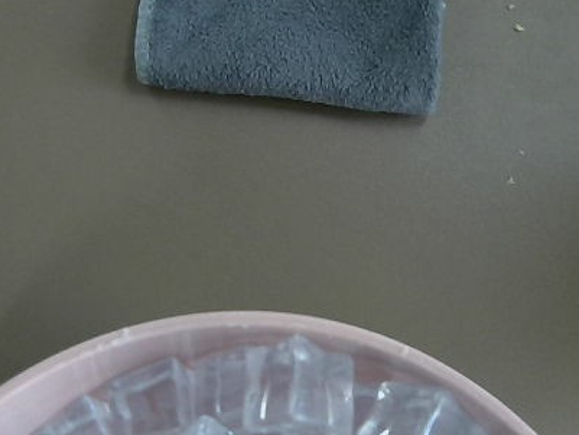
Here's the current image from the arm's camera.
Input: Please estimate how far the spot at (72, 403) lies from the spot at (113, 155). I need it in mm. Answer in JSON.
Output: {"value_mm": 116}
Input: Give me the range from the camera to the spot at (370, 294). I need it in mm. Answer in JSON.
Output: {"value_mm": 265}
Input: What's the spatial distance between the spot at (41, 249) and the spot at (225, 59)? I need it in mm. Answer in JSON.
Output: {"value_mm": 104}
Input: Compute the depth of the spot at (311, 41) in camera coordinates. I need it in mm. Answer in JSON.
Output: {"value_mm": 273}
